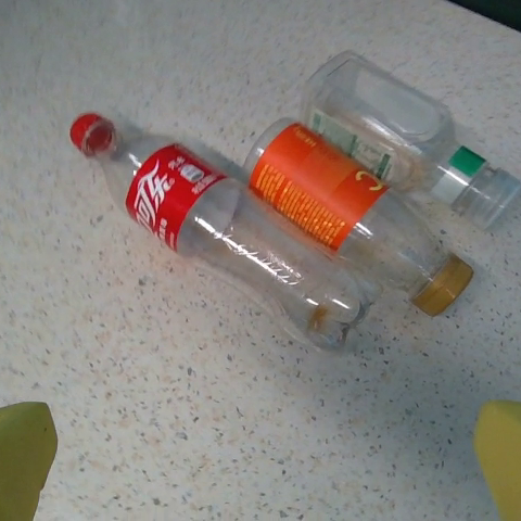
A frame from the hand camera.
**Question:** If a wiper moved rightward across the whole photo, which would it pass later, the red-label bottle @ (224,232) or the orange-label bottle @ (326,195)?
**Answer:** The orange-label bottle

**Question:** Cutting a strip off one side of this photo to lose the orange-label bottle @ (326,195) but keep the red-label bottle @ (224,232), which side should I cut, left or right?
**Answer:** Right

